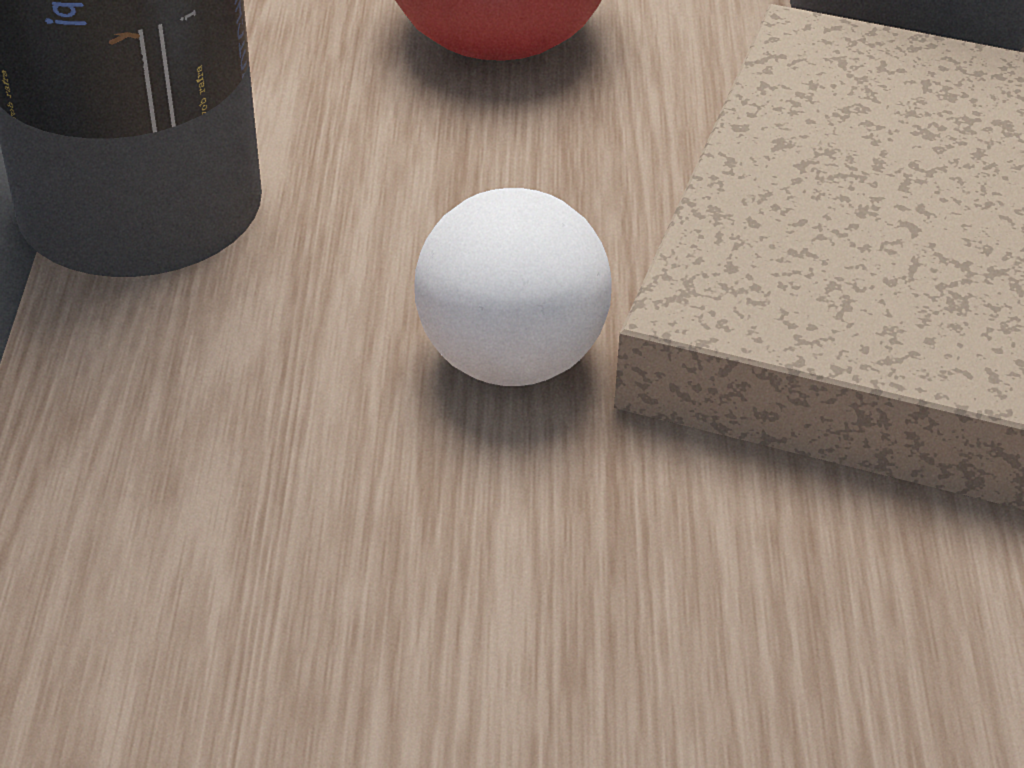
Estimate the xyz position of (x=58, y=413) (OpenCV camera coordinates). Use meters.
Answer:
(-0.099, 0.006, 0.405)

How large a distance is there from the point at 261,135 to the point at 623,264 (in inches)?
4.09

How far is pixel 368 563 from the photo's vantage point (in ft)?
1.231

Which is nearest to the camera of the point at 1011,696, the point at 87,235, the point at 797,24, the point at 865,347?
the point at 1011,696

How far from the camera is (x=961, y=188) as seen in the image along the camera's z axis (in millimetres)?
429

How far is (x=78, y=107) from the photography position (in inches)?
15.95

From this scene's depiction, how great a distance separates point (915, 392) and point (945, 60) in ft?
0.405

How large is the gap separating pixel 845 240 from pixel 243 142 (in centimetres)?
14.1

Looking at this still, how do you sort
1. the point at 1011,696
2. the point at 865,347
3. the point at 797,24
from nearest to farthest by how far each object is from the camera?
the point at 1011,696, the point at 865,347, the point at 797,24

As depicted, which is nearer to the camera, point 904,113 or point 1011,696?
point 1011,696

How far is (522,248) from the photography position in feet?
1.262

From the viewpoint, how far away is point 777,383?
38.7cm

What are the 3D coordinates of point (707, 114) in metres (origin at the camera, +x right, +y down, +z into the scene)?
(0.051, -0.071, 0.489)

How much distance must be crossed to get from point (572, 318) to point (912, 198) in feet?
0.301

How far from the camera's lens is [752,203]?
1.391ft

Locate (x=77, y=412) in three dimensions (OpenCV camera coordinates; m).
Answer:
(-0.094, 0.006, 0.405)

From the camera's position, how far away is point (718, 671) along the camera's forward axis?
35.7 centimetres

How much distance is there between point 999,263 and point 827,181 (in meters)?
0.045

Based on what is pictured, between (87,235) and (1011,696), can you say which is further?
(87,235)

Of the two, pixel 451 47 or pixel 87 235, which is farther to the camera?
pixel 451 47

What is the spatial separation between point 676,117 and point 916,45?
64 mm

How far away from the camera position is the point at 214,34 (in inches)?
16.11

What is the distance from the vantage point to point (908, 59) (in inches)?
18.40
